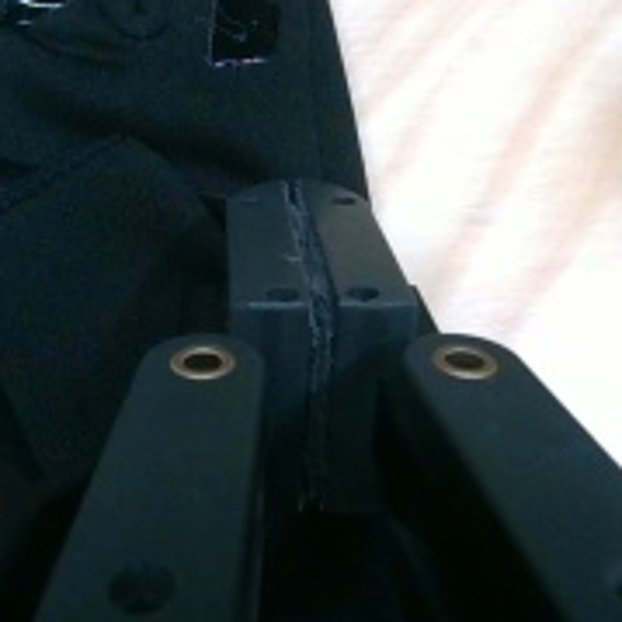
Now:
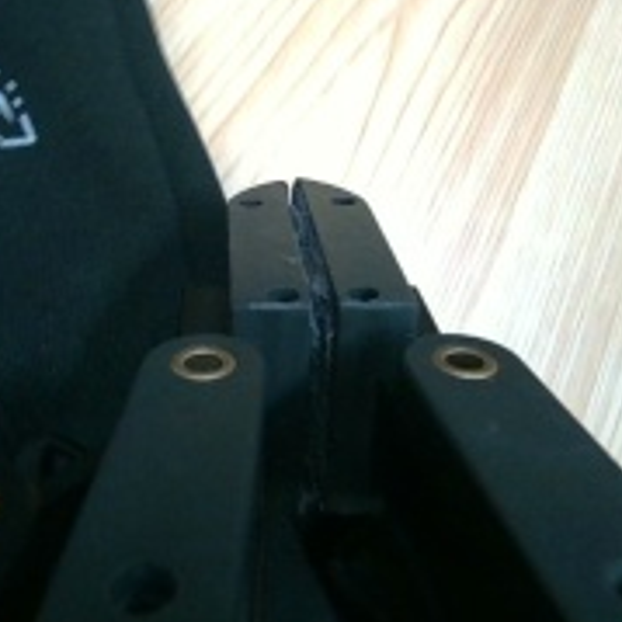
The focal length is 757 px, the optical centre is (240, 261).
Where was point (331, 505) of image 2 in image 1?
moved
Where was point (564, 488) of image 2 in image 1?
on the gripper
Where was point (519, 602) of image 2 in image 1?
on the gripper
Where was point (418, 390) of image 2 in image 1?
on the gripper
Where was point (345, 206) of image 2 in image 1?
on the gripper
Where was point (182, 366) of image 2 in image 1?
on the gripper
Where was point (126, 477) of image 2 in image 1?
on the gripper
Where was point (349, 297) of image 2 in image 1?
on the gripper
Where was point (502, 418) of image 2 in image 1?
on the gripper
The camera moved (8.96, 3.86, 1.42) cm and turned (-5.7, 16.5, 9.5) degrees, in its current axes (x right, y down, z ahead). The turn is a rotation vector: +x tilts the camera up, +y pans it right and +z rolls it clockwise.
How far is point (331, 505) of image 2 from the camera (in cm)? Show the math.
In image 1: it moved, so can't triangulate
Estimated depth ≈ 8.8 cm
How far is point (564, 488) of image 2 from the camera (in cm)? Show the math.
In image 1: it moves with the camera, so can't triangulate
Estimated depth ≈ 5.9 cm
